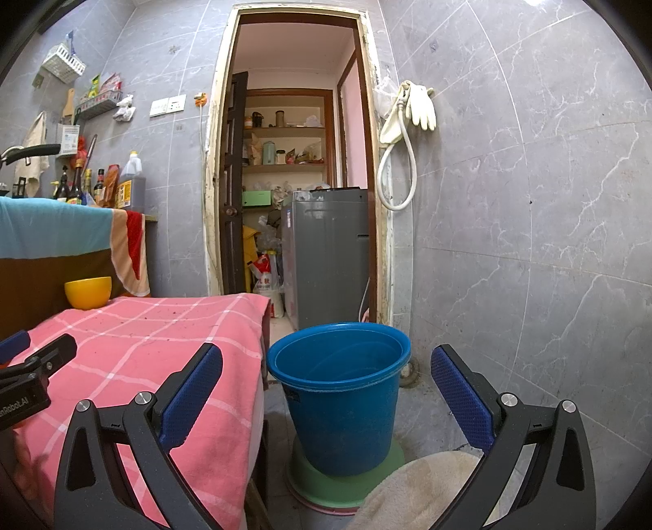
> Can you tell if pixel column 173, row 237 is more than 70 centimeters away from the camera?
yes
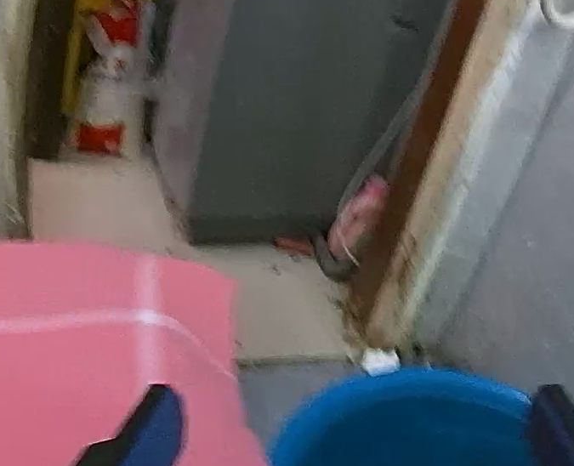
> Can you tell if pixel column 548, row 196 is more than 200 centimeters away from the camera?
no
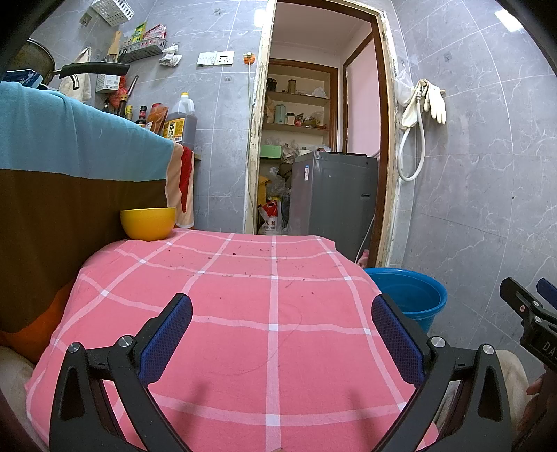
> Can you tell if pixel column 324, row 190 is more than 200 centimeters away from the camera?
no
